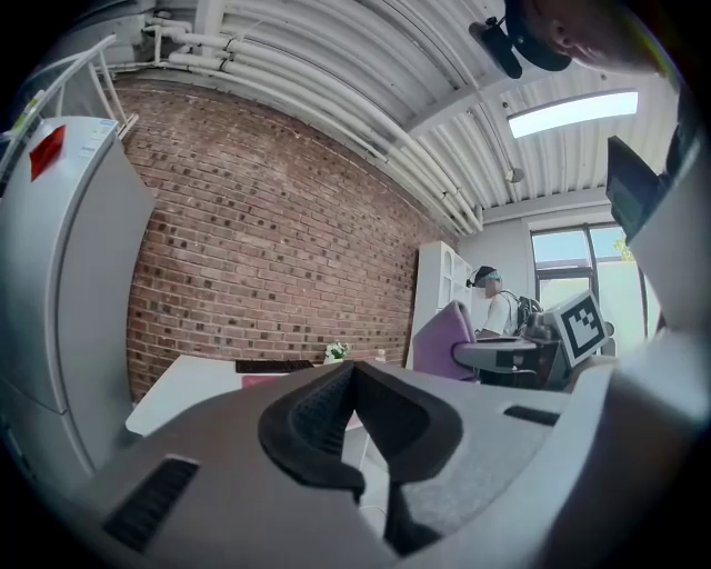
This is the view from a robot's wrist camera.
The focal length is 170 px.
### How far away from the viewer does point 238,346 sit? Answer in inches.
31.8 inches or so.

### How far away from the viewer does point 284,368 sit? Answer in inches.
33.0 inches or so.

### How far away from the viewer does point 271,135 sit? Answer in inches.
35.5 inches or so.

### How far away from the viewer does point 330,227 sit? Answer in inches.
46.7 inches or so.

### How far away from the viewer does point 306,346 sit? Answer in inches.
41.4 inches or so.

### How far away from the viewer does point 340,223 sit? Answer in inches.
48.7 inches or so.

